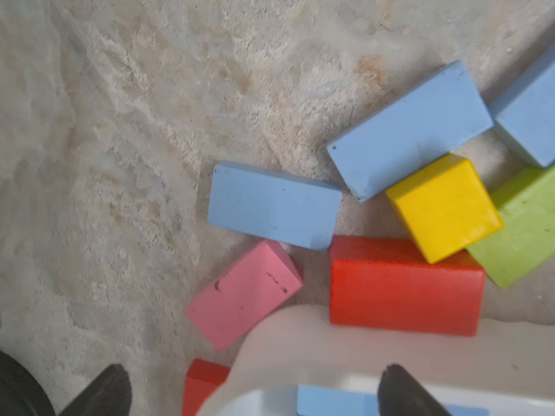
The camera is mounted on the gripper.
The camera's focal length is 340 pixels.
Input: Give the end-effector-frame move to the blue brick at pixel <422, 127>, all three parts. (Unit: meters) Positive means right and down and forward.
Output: +0.067, -0.047, +0.068
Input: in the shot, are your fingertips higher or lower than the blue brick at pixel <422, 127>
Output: lower
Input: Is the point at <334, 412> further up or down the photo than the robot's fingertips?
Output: down
